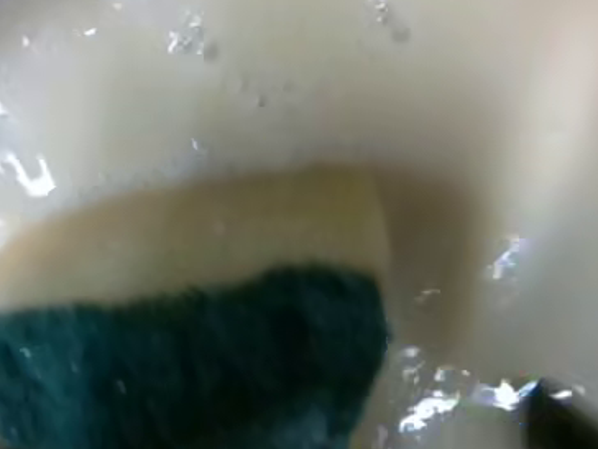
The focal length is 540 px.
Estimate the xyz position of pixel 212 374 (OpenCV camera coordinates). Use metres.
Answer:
(-0.012, 0.021, 0.075)

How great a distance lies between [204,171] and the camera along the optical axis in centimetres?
7.4

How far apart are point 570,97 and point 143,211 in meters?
0.064

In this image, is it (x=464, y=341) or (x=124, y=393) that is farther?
(x=464, y=341)

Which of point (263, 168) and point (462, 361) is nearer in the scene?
point (263, 168)

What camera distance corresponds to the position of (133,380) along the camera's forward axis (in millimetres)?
75

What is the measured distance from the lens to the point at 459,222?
3.31 inches

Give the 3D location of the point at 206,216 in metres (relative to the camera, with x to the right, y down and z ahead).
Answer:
(-0.013, -0.001, 0.076)

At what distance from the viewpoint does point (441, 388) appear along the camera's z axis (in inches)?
3.91

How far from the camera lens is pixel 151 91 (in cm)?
7.0

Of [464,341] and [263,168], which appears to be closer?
[263,168]

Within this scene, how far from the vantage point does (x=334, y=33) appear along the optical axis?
70 millimetres

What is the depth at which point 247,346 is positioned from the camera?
0.249 ft

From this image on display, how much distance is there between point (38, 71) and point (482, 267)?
0.072 meters

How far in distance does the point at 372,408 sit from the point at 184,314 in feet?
0.143

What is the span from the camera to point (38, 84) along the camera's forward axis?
2.74 inches

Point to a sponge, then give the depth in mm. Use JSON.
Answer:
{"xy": [179, 357], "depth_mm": 75}

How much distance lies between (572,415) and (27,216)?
0.274 feet
